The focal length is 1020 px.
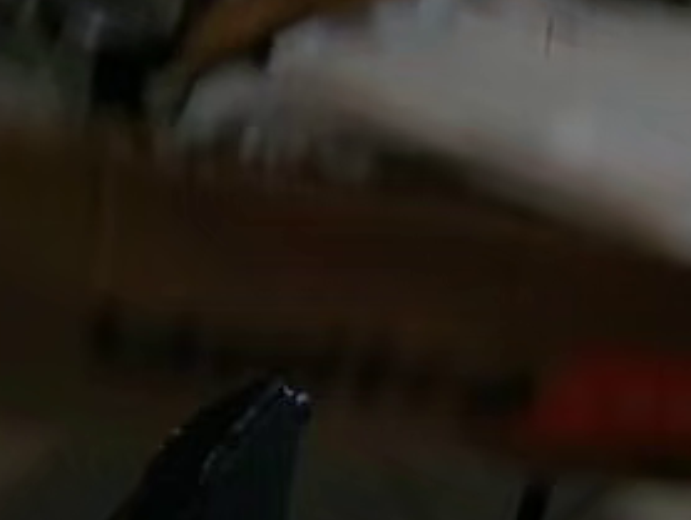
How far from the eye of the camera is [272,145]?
1.224 feet

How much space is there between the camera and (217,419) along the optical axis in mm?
97

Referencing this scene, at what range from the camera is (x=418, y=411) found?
13.38 inches

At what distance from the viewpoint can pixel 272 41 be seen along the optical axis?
0.406 meters

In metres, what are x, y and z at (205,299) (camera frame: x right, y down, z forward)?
(-0.038, 0.011, 0.292)

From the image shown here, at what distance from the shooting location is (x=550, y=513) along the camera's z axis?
34.16 inches

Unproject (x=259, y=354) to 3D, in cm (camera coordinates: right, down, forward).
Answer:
(-2.4, 2.7, 29.6)

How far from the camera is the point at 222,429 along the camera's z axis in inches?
3.74

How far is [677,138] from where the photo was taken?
1.001ft

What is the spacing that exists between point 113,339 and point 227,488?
0.228 metres

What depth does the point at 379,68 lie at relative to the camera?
0.355m

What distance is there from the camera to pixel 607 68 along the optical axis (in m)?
0.344

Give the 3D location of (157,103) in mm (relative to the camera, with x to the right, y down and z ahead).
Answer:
(-69, -59, 393)
